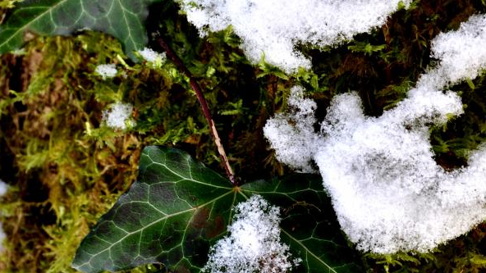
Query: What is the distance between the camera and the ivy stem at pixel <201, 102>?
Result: Approx. 188 mm.
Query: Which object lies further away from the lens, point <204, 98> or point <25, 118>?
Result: Point <25, 118>.
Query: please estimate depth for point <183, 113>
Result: Approx. 196 mm.
